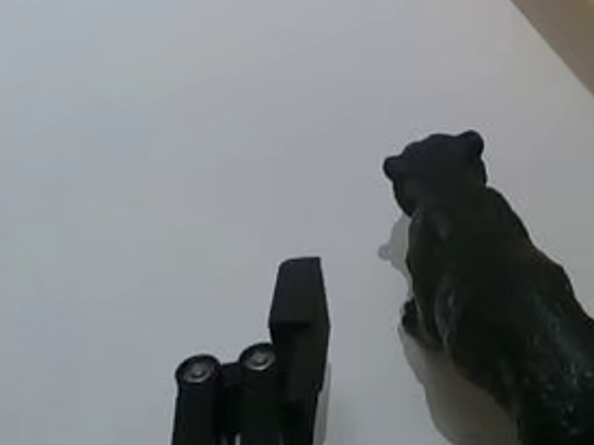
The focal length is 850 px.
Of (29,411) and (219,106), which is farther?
(219,106)

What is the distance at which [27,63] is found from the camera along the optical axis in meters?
0.27

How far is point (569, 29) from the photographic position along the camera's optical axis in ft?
0.81

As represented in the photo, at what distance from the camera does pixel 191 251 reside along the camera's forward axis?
0.722ft

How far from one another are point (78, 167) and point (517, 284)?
0.13 metres

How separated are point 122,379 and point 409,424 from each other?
0.07 metres

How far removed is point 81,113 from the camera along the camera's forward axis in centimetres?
25.2

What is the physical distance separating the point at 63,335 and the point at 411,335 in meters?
0.08

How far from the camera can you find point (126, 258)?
0.22 metres

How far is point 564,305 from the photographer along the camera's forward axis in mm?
153

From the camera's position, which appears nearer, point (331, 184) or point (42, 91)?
point (331, 184)

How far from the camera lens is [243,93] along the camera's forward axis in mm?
248

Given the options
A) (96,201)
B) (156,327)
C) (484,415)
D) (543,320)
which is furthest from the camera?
(96,201)

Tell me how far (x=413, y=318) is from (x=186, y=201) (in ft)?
0.22

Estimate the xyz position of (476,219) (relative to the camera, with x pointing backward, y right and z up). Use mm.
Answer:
(-168, 35, 1)

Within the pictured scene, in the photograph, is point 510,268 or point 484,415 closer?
point 510,268

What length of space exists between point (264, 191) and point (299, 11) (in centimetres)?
7.0

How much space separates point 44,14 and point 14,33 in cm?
1.1

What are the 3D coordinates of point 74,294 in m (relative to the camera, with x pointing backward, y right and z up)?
(-0.218, -0.052, -0.017)

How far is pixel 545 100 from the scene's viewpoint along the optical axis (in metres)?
0.23

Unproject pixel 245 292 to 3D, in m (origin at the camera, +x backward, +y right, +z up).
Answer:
(-0.211, -0.012, -0.016)

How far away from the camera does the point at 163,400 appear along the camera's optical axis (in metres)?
0.20

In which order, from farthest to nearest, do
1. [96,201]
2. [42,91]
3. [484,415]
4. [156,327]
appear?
[42,91] → [96,201] → [156,327] → [484,415]
